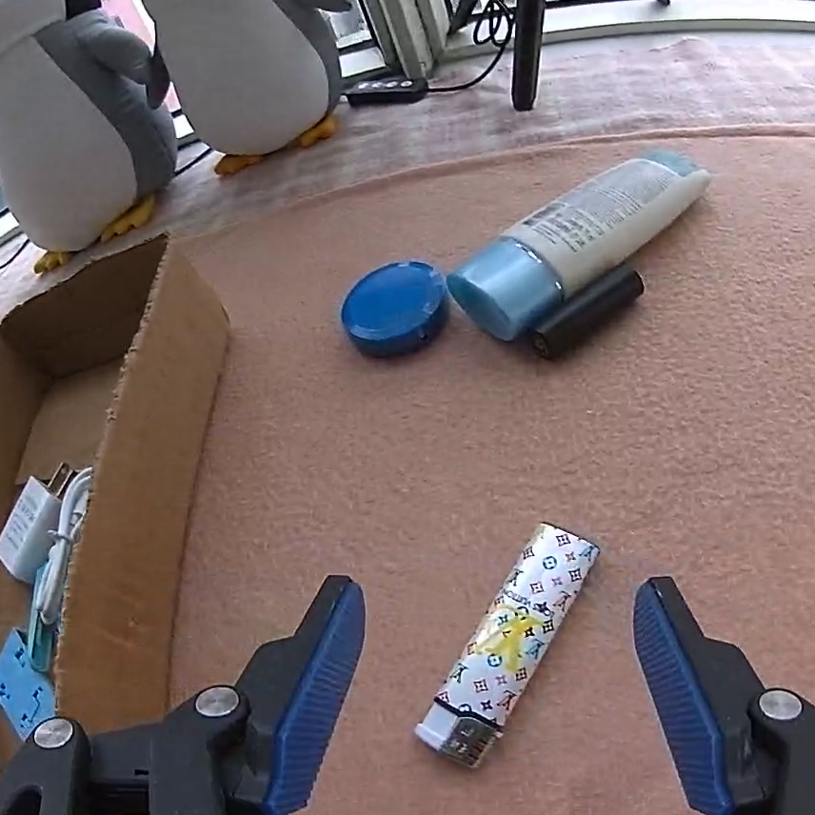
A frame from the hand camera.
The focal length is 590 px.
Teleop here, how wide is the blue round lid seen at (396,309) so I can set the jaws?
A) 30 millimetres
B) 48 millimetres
B)
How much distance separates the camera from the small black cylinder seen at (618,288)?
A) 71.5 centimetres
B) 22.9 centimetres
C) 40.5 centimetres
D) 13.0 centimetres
B)
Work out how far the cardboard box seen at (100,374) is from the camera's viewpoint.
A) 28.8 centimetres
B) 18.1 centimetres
A)
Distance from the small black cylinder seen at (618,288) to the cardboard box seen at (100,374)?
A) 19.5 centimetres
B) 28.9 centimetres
B)
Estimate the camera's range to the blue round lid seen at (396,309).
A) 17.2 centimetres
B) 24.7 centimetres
B)
